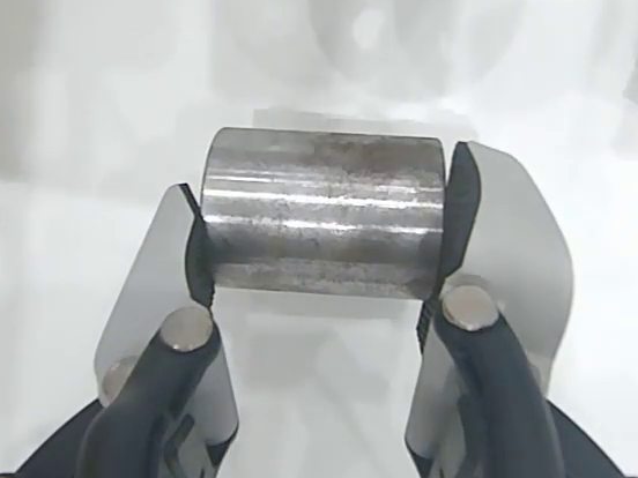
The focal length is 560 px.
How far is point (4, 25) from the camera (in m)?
0.171
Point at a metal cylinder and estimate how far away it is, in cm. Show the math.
Position in the image: (317, 213)
Edge pixels: (202, 206), (442, 219)
Apparent size = sqrt((442 - 202)**2 + (219 - 206)**2) = 240 px
Physical size ~ 4.8 cm
Depth = focal length * physical size / apparent size = 560 * 4.8 / 240 = 11.2 cm
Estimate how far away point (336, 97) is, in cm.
15.9
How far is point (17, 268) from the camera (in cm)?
17.9
